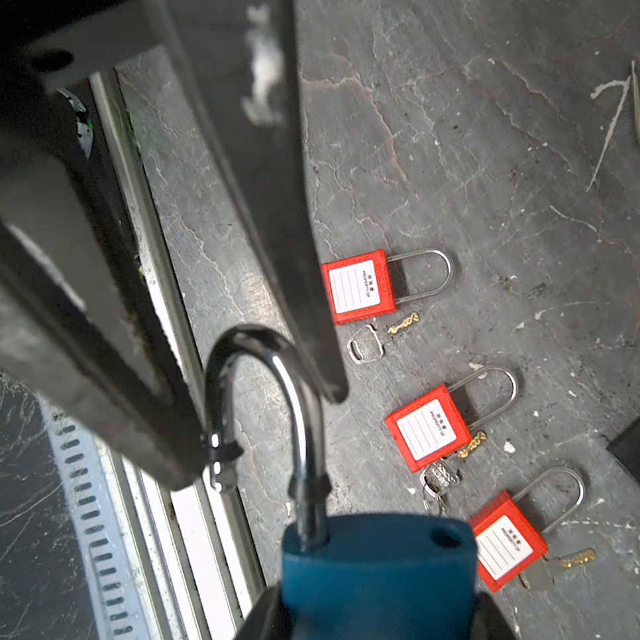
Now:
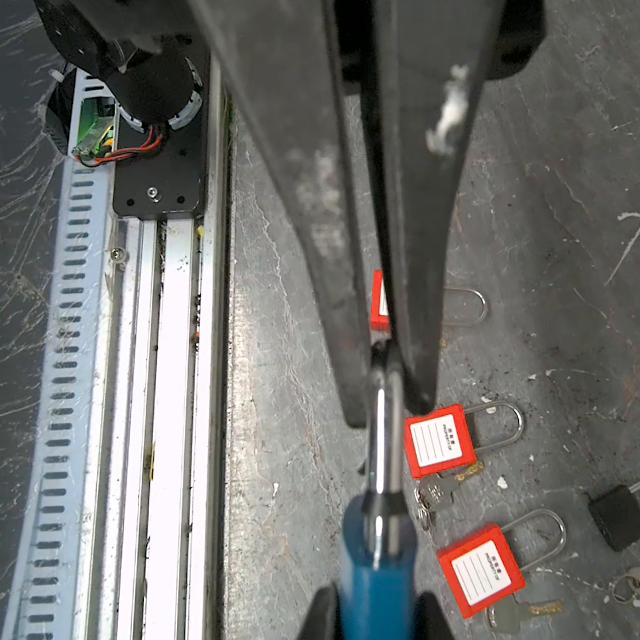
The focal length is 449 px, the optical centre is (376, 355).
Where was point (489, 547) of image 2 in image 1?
[504, 521]
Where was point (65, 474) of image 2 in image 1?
[106, 540]
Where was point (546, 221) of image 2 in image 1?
[502, 133]
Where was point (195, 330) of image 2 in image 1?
hidden
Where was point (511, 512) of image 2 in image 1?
[524, 474]
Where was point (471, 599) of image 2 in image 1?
[495, 573]
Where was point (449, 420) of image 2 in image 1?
[435, 405]
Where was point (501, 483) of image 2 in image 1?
[508, 448]
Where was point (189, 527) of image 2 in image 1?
[224, 558]
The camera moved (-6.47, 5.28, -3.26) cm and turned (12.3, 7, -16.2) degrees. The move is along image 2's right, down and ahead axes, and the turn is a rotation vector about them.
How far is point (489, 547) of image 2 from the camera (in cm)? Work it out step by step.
Same point in image 1: (504, 521)
Lens distortion: small, but non-square pixels can throw off triangulation
Depth by eye ≈ 29.0 cm
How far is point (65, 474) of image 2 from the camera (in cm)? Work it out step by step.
Same point in image 1: (106, 540)
Lens distortion: small, but non-square pixels can throw off triangulation
Depth by eye ≈ 32.1 cm
